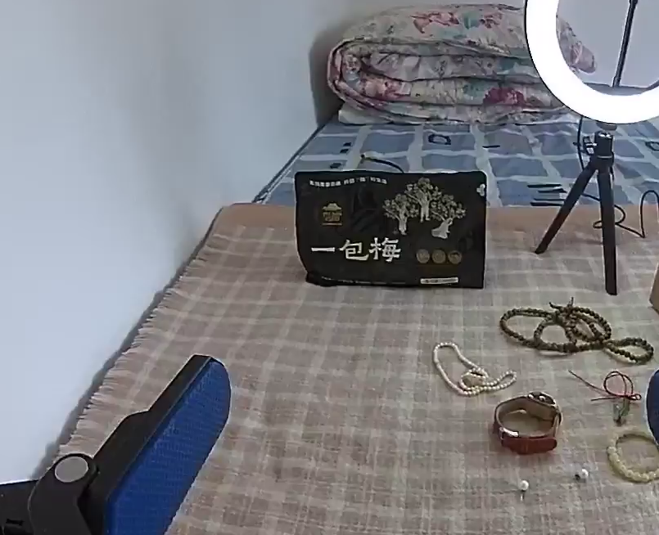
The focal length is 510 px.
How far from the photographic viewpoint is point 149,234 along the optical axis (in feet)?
2.118

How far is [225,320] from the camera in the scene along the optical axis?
0.605 m

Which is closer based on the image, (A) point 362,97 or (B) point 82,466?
(B) point 82,466

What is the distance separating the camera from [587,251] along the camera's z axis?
0.652 meters

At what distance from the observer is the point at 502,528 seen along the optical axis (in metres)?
0.330

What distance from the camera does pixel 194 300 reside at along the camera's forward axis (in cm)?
64.5

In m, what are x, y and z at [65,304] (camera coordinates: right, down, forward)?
(-0.285, 0.045, 0.486)

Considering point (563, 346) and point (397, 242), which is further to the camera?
point (397, 242)

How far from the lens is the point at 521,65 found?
1210 millimetres

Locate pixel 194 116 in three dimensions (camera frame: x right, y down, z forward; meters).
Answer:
(-0.214, -0.224, 0.734)

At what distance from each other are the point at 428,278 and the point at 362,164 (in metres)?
0.545

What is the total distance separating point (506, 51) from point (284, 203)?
74.2 centimetres

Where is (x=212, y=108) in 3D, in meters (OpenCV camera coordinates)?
(-0.201, -0.256, 0.793)

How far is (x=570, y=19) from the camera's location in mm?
1515

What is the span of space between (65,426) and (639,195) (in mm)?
991

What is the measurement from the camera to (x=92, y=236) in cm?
52.8

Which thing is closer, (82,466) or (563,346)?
(82,466)

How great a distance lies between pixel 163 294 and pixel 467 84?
100.7 cm

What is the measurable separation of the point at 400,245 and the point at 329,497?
0.330 metres

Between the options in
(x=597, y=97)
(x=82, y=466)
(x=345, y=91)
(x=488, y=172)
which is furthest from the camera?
(x=345, y=91)

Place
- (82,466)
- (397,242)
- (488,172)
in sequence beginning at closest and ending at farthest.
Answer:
(82,466), (397,242), (488,172)

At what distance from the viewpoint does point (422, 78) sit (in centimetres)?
129.0

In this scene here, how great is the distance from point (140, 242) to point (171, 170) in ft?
0.405
